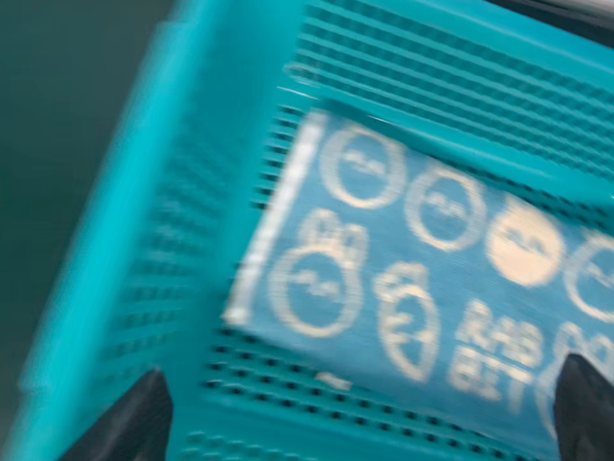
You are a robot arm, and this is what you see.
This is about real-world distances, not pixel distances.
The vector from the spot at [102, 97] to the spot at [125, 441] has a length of two hundred thirty-seven millimetres.
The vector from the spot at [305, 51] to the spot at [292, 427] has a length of two hundred three millimetres.
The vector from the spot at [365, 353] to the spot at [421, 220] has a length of eighty-one millimetres.
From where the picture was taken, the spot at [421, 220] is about two hundred seventy-four millimetres away.
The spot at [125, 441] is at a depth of eighty-nine millimetres.
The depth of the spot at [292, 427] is two hundred seventy millimetres.
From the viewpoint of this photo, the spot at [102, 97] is two hundred seventy-three millimetres away.
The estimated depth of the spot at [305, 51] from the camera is two hundred forty-five millimetres.
